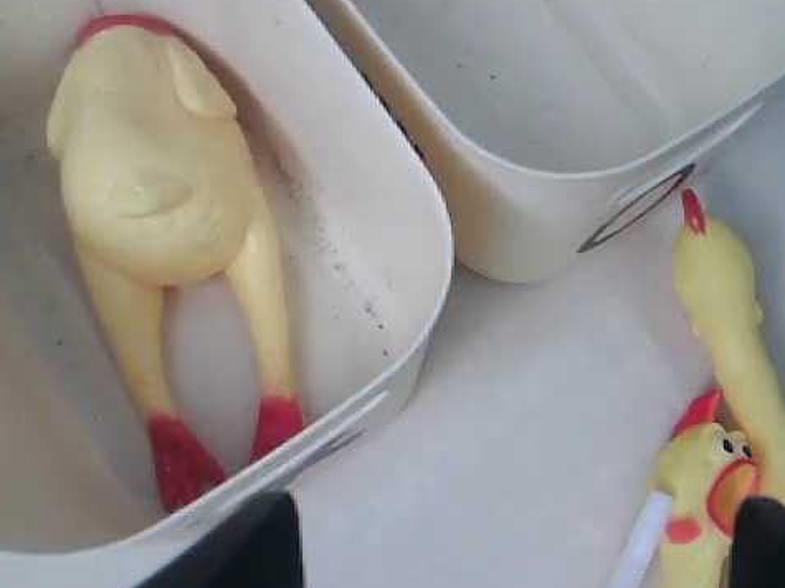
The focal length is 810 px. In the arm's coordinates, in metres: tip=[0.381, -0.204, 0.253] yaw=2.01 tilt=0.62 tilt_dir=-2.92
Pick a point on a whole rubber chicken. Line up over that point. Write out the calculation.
Whole rubber chicken: pixel (162, 197)
Going straight down, the gripper lands at: (424, 544)
Error right in the image ≈ -0.112 m
Error up in the image ≈ 0.135 m
Image right, in the arm's axes = (cos(yaw), sin(yaw)) = (cos(2.01), sin(2.01)) = (-0.425, 0.905)
Image up, in the arm's axes = (-sin(yaw), cos(yaw)) = (-0.905, -0.425)
Move = error right * image right + error up * image up = -0.112 * (-0.425, 0.905) + 0.135 * (-0.905, -0.425) = (-0.075, -0.159) m
Goal = tip + move = (0.381, -0.204) + (-0.075, -0.159) = (0.306, -0.363) m
Length of the move = sqrt((-0.075)^2 + (-0.159)^2) = 0.176 m
Lined up before the move (within 0.02 m)? 0.176 >= 0.02, so no
